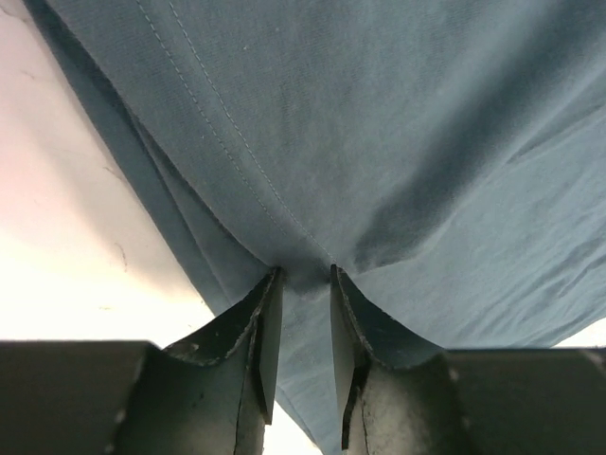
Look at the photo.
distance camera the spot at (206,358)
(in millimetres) 63 millimetres.
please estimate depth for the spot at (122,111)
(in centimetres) 9.7 centimetres.
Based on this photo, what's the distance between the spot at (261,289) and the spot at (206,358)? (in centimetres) 5.3 centimetres.
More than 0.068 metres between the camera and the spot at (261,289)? Yes.
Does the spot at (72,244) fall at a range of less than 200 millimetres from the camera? Yes.
